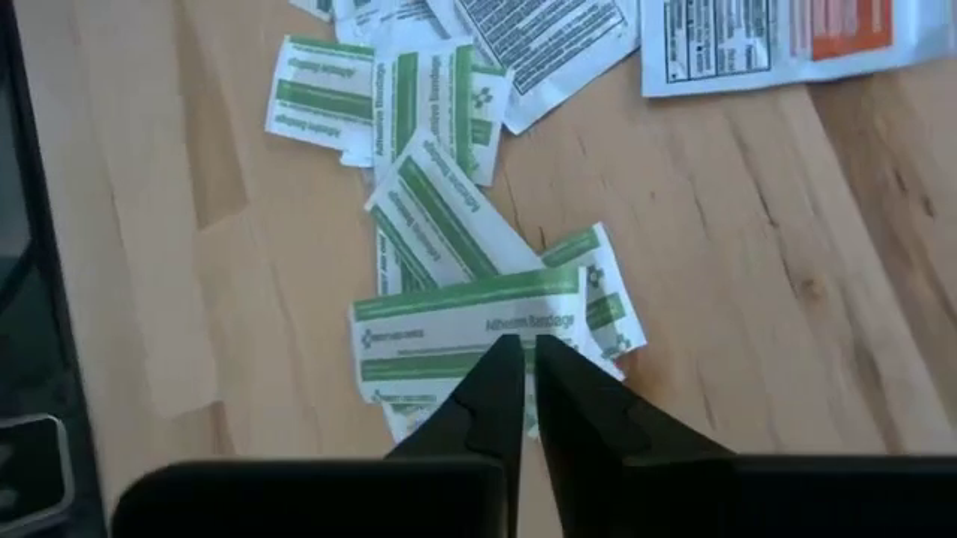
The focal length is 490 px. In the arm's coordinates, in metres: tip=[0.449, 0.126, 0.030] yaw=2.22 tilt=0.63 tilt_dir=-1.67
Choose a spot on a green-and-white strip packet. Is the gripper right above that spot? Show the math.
Green-and-white strip packet: at (583, 251)
Going straight down, the gripper lands at: (572, 340)
Gap right in the picture ≈ 0.003 m
Gap up in the picture ≈ 0.024 m
Picture right, in the arm's axes = (cos(yaw), sin(yaw)) = (cos(2.22), sin(2.22)) = (-0.605, 0.797)
Picture up, in the arm's axes = (-sin(yaw), cos(yaw)) = (-0.797, -0.605)
Move = gap right × picture right + gap up × picture up = 0.003 × (-0.605, 0.797) + 0.024 × (-0.797, -0.605) = (-0.021, -0.012) m
Goal = tip + move = (0.449, 0.126) + (-0.021, -0.012) = (0.428, 0.114) m
Length of the move = √((-0.021)² + (-0.012)²) = 0.024 m
Lined up (within 0.02 m)? 0.024 ≥ 0.02, so no
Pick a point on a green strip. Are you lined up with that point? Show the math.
Green strip: at (543, 283)
Going straight down, the gripper lands at: (572, 340)
Gap right in the picture ≈ -0.009 m
Gap up in the picture ≈ 0.015 m
Picture right, in the arm's axes = (cos(yaw), sin(yaw)) = (cos(2.22), sin(2.22)) = (-0.605, 0.797)
Picture up, in the arm's axes = (-sin(yaw), cos(yaw)) = (-0.797, -0.605)
Move = gap right × picture right + gap up × picture up = -0.009 × (-0.605, 0.797) + 0.015 × (-0.797, -0.605) = (-0.007, -0.016) m
Goal = tip + move = (0.449, 0.126) + (-0.007, -0.016) = (0.442, 0.110) m
Length of the move = √((-0.007)² + (-0.016)²) = 0.017 m
Lined up (within 0.02 m)? 0.017 < 0.02, so yes
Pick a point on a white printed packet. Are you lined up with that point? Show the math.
White printed packet: at (725, 45)
Going straight down, the gripper lands at: (572, 340)
Gap right in the picture ≈ 0.040 m
Gap up in the picture ≈ 0.074 m
Picture right, in the arm's axes = (cos(yaw), sin(yaw)) = (cos(2.22), sin(2.22)) = (-0.605, 0.797)
Picture up, in the arm's axes = (-sin(yaw), cos(yaw)) = (-0.797, -0.605)
Move = gap right × picture right + gap up × picture up = 0.040 × (-0.605, 0.797) + 0.074 × (-0.797, -0.605) = (-0.083, -0.013) m
Goal = tip + move = (0.449, 0.126) + (-0.083, -0.013) = (0.366, 0.113) m
Length of the move = √((-0.083)² + (-0.013)²) = 0.084 m
Lined up (within 0.02 m)? 0.084 ≥ 0.02, so no
